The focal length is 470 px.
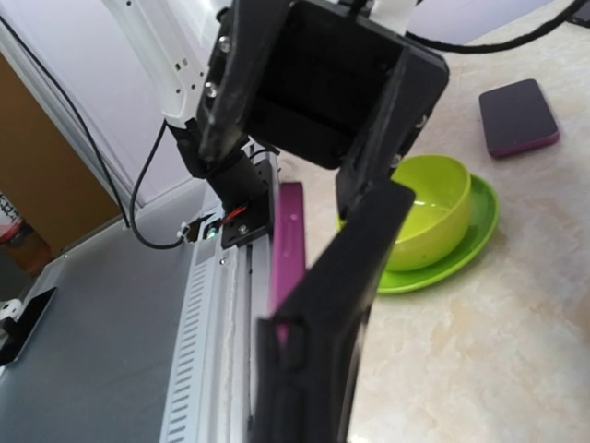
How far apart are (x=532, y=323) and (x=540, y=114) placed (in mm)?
250

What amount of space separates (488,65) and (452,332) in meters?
0.445

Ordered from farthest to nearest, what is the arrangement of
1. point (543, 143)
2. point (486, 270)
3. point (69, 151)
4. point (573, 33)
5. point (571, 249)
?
point (69, 151) > point (573, 33) > point (543, 143) > point (486, 270) > point (571, 249)

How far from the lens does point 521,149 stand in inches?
16.34

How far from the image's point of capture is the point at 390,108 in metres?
0.160

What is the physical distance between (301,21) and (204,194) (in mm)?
581

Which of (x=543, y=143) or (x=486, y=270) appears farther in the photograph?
(x=543, y=143)

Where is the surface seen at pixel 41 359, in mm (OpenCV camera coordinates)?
(-338, 187, 582)

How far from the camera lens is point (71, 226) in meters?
0.954

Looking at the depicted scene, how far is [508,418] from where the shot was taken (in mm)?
240

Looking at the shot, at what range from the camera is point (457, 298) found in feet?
1.078

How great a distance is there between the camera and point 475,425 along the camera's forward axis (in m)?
0.247

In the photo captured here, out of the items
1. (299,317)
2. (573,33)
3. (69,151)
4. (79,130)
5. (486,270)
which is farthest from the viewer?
(69,151)

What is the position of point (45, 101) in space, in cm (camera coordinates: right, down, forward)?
(-41.4, -20.3, 72.9)

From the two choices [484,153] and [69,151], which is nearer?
[484,153]

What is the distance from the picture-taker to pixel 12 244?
0.855 m

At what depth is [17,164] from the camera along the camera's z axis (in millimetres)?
936

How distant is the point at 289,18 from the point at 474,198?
0.263 meters

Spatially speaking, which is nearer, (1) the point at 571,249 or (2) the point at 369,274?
(2) the point at 369,274

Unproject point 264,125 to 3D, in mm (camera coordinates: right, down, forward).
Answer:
(-12, -44, 213)

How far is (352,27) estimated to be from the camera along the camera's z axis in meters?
0.183

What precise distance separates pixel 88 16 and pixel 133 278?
0.423 m

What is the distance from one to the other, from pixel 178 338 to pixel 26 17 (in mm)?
591
